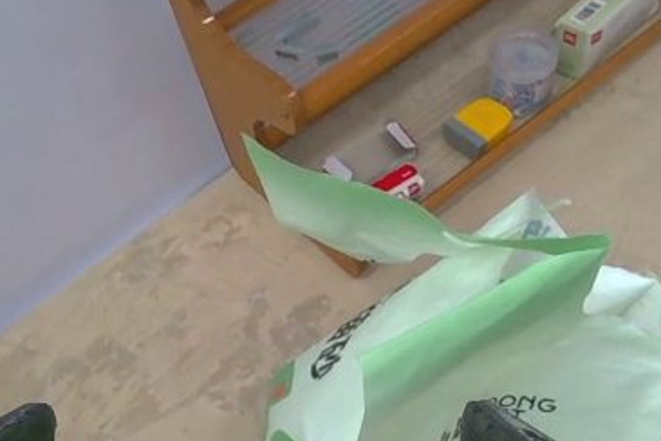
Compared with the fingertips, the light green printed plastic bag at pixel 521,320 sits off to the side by 3 in to the right.
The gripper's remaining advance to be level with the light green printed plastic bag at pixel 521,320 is 3 in.
